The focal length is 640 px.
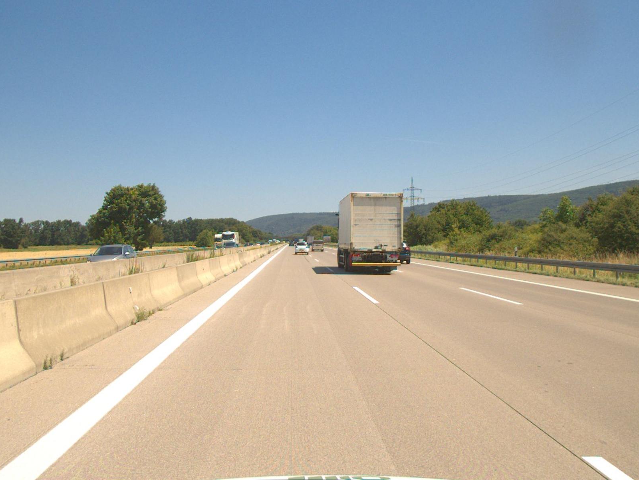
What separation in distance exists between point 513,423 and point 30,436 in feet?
13.2

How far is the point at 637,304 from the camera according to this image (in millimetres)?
16840

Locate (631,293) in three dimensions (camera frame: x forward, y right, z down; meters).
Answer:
(20.18, 9.65, 1.57)

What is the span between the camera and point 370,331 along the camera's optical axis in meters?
11.3

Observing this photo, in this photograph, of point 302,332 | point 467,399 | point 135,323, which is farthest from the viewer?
point 135,323

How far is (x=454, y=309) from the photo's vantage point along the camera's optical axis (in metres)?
15.0

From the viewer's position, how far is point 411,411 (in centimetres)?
593

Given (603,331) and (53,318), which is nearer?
(53,318)

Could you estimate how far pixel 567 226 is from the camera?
2173 inches

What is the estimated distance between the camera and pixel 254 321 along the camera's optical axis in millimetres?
12430

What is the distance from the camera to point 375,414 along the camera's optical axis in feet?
19.2

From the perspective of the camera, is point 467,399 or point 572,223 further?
point 572,223

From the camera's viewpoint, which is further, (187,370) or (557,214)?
(557,214)

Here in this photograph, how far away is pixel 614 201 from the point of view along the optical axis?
47.4 meters

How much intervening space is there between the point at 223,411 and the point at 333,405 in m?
1.03

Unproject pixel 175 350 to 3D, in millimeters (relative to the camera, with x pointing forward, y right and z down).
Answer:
(9054, -2031, 1486)

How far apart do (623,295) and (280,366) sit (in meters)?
14.8

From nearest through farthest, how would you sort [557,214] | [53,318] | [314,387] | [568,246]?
[314,387]
[53,318]
[568,246]
[557,214]

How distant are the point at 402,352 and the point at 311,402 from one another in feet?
10.2

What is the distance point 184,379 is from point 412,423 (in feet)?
9.31

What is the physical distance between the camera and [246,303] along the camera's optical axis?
16.1 m

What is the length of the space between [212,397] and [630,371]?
16.7ft

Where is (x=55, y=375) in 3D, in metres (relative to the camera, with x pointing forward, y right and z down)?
(7.36, -3.03, 1.48)
